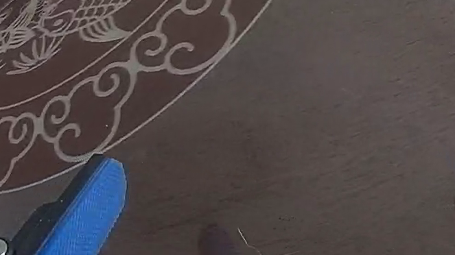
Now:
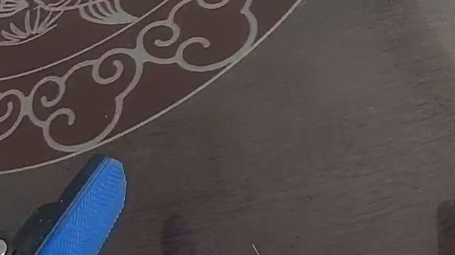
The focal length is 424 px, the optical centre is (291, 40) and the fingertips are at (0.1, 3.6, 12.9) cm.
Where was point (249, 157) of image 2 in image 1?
[235, 147]
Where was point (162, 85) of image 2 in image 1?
[154, 91]
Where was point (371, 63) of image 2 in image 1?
[345, 46]
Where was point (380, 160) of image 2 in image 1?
[357, 138]
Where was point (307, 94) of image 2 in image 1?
[284, 83]
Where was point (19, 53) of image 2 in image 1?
[29, 79]
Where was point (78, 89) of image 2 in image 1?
[82, 104]
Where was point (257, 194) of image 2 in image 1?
[243, 182]
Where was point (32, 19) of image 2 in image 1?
[39, 47]
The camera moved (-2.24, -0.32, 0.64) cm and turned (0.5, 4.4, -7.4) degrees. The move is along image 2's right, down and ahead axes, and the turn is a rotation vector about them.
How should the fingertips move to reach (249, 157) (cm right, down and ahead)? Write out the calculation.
In image 1: (235, 147)
Lens distortion: small
With the camera's turn undone = (235, 147) rotated by (-0.5, -4.4, 7.4) degrees = (188, 142)
Parallax in x = 188 - 249 = -61 px
Pixels from centre = 188 - 291 = -103 px
Depth = (focal length * move right - pixels from centre * move ahead) / parallax = (424 * (-2.24) - (-103) * 0.64) / (-61) = (-949.76 - (-65.92)) / (-61) = -883.84 / (-61) = 14.5 cm
Right of the camera = (x - centre x) * depth / focal length = (249 - 291) * 14.5 / 424 = -1.4 cm
Down from the camera = (y - centre y) * depth / focal length = (157 - 40) * 14.5 / 424 = 4.0 cm
From the fingertips = (right, down, depth) - fingertips = (-1.4, 4.0, 14.5) - (0.1, 3.6, 12.9) = (-1.5, 0.4, 1.6) cm
Between the fingers? maybe
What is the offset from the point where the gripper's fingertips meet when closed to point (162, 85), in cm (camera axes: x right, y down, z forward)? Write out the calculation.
In image 1: (154, 91)
Lens distortion: small
With the camera's turn undone = (154, 91) rotated by (-0.5, -4.4, 7.4) degrees = (111, 76)
Parallax in x = 111 - 162 = -51 px
Pixels from centre = 111 - 291 = -180 px
Depth = (focal length * move right - pixels from centre * move ahead) / parallax = (424 * (-2.24) - (-180) * 0.64) / (-51) = (-949.76 - (-115.2)) / (-51) = -834.56 / (-51) = 16.4 cm
Right of the camera = (x - centre x) * depth / focal length = (162 - 291) * 16.4 / 424 = -5.0 cm
Down from the camera = (y - centre y) * depth / focal length = (85 - 40) * 16.4 / 424 = 1.7 cm
From the fingertips = (right, down, depth) - fingertips = (-5.0, 1.7, 16.4) - (0.1, 3.6, 12.9) = (-5.1, -1.9, 3.5) cm
Between the fingers? no
